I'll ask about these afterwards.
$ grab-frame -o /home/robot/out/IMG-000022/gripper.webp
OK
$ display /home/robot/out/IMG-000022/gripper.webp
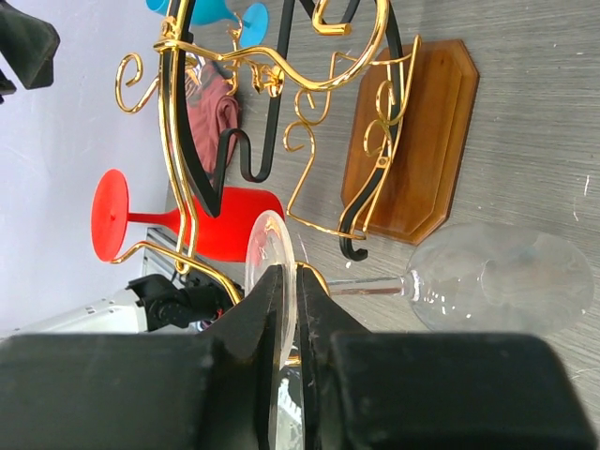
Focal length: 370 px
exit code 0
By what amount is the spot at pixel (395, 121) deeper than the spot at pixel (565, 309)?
7.5 cm
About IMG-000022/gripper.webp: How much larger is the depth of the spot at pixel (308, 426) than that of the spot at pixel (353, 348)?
3.5 cm
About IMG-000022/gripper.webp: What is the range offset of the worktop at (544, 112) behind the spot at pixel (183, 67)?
11.4 cm
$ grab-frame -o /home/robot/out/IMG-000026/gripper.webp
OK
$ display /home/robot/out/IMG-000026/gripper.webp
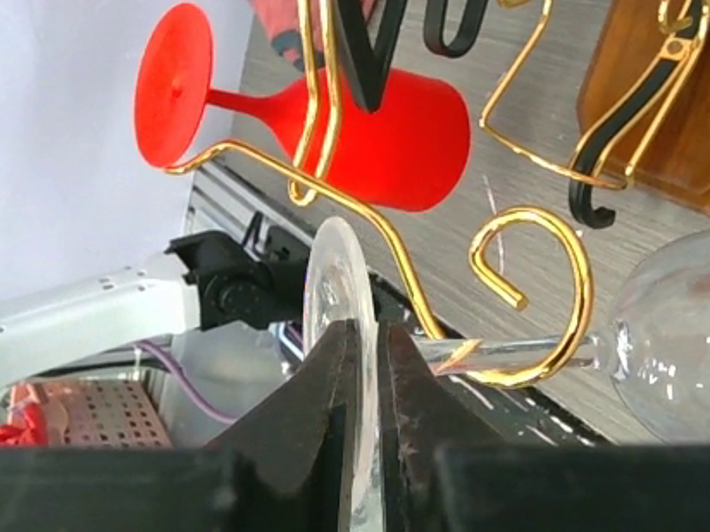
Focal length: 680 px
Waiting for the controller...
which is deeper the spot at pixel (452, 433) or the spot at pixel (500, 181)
The spot at pixel (500, 181)
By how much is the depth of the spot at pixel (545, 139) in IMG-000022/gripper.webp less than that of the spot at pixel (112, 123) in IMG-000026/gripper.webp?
50.8 cm
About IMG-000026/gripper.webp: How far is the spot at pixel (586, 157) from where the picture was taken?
36.6 cm
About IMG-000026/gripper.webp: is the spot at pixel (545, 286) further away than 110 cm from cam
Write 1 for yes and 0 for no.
0
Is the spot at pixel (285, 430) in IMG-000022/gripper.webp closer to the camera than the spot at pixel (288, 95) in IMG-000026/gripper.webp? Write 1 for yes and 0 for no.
0
